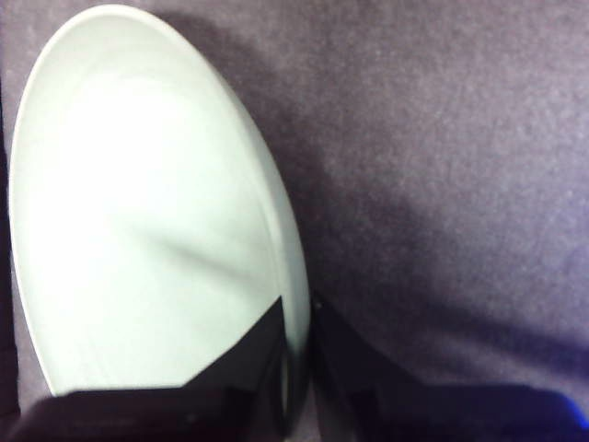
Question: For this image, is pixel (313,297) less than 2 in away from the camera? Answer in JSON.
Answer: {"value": false}

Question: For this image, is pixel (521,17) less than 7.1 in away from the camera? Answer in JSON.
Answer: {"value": true}

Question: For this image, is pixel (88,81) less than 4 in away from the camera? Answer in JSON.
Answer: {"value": false}

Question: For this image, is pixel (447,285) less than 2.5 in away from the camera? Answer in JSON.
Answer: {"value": false}

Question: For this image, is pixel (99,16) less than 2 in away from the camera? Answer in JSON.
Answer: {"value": false}

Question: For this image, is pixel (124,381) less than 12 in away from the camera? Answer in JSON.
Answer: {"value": true}

